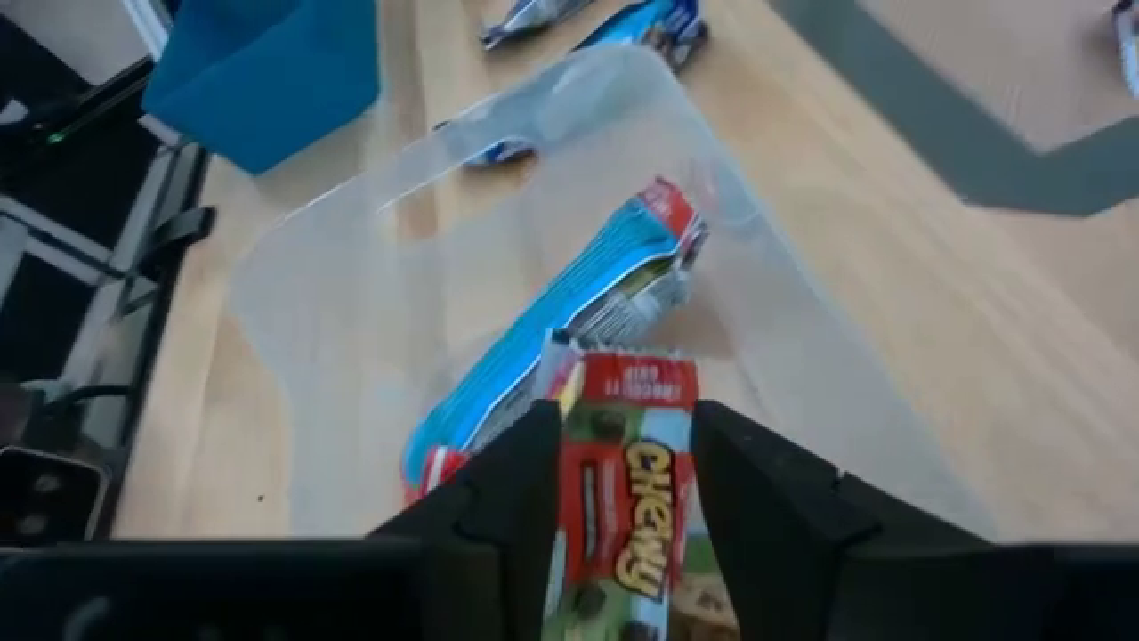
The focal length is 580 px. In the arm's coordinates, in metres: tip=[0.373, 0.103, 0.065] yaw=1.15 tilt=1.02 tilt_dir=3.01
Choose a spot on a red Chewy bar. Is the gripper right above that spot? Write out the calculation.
Red Chewy bar: pixel (618, 499)
Where the gripper would land: (632, 427)
Offset right in the image ≈ -0.004 m
Offset up in the image ≈ -0.013 m
Image right, in the arm's axes = (cos(yaw), sin(yaw)) = (cos(1.15), sin(1.15)) = (0.408, 0.913)
Image up, in the arm's axes = (-sin(yaw), cos(yaw)) = (-0.913, 0.408)
Move = offset right * image right + offset up * image up = -0.004 * (0.408, 0.913) + (-0.013) * (-0.913, 0.408) = (0.010, -0.009) m
Goal = tip + move = (0.373, 0.103) + (0.010, -0.009) = (0.383, 0.094) m
Length of the move = sqrt(0.010^2 + (-0.009)^2) = 0.013 m
Lined up (within 0.02 m)? 0.013 < 0.02, so yes
